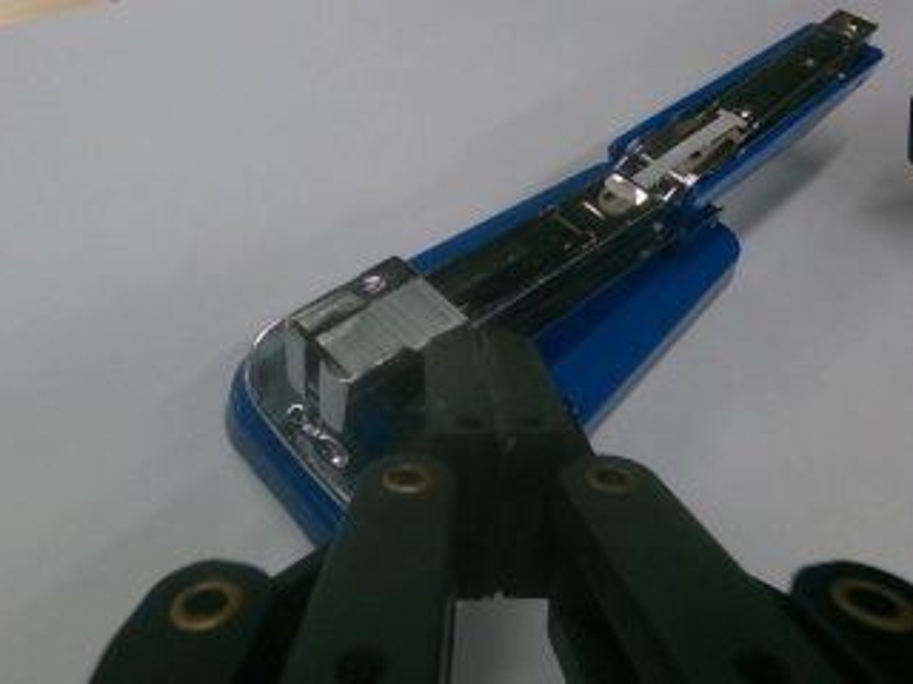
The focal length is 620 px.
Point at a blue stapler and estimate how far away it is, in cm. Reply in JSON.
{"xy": [597, 263], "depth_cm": 13.1}
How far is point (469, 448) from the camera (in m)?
0.07
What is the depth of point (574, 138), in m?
0.21
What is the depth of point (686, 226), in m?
0.15
